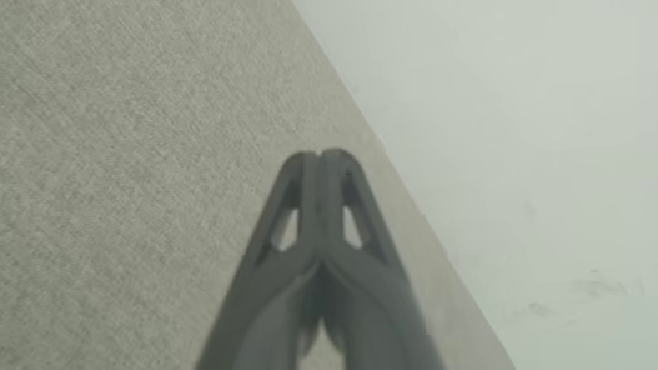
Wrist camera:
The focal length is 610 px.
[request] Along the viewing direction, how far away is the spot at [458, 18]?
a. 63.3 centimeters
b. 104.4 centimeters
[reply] a.
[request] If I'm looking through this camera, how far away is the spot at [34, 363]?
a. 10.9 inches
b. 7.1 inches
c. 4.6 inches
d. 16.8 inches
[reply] b.
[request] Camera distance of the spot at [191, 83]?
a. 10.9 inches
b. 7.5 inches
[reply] a.
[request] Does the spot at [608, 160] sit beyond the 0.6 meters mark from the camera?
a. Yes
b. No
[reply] a.
